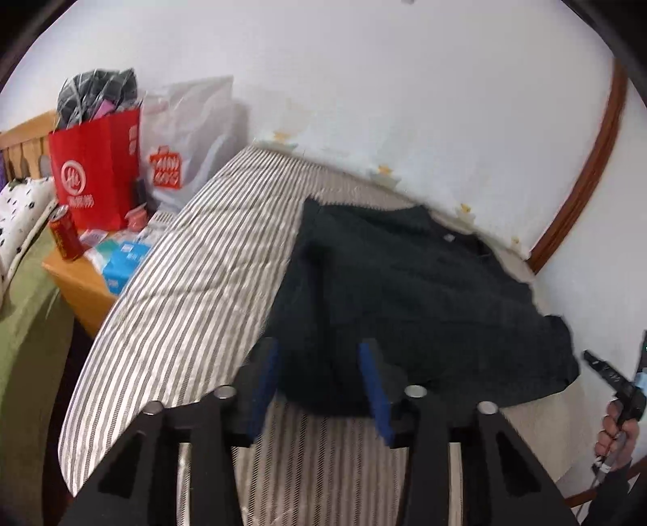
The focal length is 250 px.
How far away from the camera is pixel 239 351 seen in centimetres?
17.8

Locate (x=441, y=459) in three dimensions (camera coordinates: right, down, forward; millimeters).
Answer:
(32, 47, 47)

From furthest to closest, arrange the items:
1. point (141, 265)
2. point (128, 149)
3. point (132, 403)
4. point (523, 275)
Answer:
point (523, 275) > point (128, 149) > point (141, 265) > point (132, 403)

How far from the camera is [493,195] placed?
0.55 m

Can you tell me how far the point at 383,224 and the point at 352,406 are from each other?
0.27m

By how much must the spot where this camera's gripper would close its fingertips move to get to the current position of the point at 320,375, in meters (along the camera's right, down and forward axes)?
(0.000, 0.033, 0.036)

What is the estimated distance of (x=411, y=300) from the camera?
0.784 feet

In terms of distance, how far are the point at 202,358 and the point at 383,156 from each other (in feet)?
1.76

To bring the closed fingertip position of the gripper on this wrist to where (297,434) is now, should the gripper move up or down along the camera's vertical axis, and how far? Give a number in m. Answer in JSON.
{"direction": "down", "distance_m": 0.077}

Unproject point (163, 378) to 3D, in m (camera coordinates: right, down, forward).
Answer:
(-0.110, 0.071, 0.142)

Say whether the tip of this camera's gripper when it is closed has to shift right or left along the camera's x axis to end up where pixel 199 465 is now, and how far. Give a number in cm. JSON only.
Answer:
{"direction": "left", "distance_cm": 3.1}

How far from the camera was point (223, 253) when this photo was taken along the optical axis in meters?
0.24

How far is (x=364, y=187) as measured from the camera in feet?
1.67

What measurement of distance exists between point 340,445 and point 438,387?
0.10 metres

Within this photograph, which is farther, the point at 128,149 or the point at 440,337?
the point at 128,149

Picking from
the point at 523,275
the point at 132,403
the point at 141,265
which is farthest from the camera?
the point at 523,275

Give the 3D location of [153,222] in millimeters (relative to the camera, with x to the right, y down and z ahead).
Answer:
(-349, -116, 433)

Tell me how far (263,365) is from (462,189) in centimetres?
65.7

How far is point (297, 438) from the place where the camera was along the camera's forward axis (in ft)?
0.50

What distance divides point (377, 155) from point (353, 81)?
0.595 feet

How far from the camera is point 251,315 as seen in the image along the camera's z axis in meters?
0.21

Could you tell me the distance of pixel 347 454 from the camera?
15.1cm

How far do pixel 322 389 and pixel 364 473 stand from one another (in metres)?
0.08

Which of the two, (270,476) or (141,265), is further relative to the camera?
(141,265)

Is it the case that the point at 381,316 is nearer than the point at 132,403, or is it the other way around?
the point at 132,403

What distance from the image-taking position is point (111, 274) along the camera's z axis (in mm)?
292

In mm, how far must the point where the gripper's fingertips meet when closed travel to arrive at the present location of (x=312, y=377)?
49
